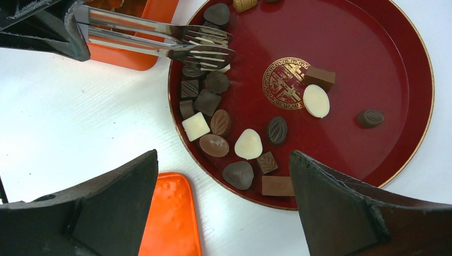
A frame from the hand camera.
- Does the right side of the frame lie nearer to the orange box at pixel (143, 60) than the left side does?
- no
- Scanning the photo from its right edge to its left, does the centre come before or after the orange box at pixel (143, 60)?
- before
